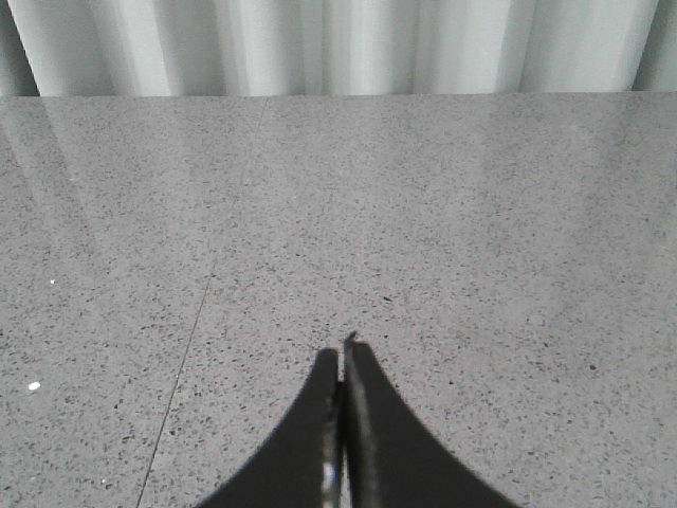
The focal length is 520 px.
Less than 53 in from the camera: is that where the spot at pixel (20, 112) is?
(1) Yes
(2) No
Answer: 1
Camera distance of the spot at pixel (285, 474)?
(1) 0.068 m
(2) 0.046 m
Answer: 1
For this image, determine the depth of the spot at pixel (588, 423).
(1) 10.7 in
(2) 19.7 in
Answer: 1
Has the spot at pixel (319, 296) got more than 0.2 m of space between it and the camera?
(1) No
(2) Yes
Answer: 2
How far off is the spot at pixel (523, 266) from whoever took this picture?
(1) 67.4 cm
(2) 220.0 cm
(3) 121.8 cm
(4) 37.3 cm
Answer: 4
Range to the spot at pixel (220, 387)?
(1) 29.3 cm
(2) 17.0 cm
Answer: 1
